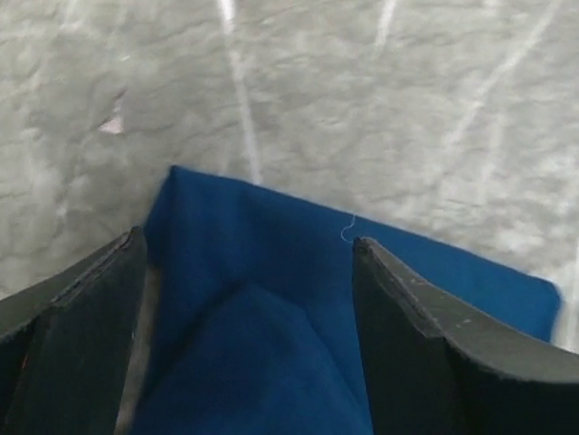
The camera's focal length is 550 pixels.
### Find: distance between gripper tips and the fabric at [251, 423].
Something like 6 cm.

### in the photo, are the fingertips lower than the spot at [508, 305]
No.

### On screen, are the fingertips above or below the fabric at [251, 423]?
The fingertips appear above the fabric at [251, 423] in the 2D image.

